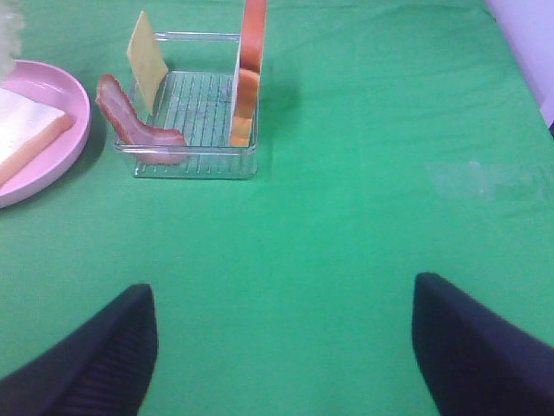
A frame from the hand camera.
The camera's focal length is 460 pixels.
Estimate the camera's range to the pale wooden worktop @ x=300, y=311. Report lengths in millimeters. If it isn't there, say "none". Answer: none
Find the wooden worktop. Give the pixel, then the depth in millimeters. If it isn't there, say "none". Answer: none
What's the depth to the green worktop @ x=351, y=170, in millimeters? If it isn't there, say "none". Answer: It's about 479 mm away.
